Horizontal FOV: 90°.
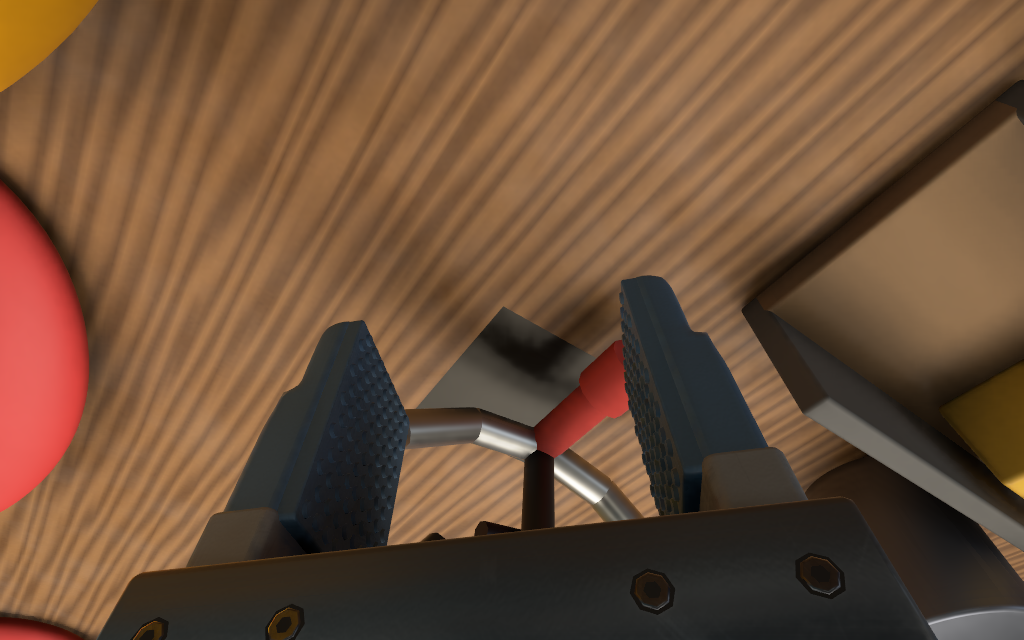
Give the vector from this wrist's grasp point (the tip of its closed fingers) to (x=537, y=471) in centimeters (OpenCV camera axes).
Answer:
(1.5, 6.5, 12.1)

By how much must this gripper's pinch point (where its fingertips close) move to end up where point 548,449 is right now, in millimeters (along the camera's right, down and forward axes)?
(21, 57, 130)

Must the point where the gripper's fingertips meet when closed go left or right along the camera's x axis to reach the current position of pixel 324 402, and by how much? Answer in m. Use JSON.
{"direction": "left", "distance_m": 0.035}

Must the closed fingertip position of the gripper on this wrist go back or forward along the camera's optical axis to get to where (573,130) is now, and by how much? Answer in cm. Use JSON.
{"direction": "forward", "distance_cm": 7.1}

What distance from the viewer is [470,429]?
24.4 centimetres

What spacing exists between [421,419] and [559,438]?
2.85 inches

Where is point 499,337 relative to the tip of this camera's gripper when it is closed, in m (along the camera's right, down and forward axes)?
(-0.004, -0.001, 0.136)

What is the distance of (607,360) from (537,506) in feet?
0.25

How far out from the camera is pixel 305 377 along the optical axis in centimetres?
10.8

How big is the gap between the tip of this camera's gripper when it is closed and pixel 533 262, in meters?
0.12

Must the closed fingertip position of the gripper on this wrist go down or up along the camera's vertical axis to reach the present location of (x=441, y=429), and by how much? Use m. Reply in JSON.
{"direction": "down", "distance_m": 0.040}

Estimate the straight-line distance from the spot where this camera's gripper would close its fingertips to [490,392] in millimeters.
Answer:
164

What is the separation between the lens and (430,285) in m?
0.25

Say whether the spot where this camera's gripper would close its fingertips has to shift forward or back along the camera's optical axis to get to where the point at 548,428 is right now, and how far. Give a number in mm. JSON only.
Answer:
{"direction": "forward", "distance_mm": 128}

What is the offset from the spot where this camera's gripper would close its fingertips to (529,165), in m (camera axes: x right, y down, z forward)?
(0.009, -0.073, 0.079)

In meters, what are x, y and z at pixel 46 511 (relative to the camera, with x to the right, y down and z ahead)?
(-0.331, 0.136, 0.363)

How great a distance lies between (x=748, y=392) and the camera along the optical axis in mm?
293

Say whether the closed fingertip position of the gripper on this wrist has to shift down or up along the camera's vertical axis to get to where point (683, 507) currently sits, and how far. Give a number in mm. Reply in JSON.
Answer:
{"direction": "down", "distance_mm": 20}

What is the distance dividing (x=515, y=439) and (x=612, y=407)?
54 millimetres

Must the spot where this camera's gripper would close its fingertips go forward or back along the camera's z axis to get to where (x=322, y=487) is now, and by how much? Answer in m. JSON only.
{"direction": "back", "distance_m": 0.041}
